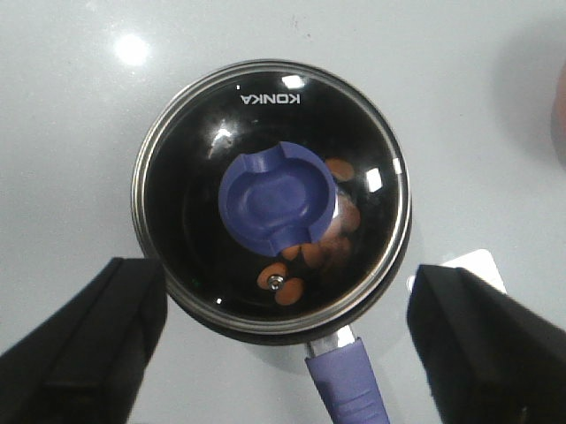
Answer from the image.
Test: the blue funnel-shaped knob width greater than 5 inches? No
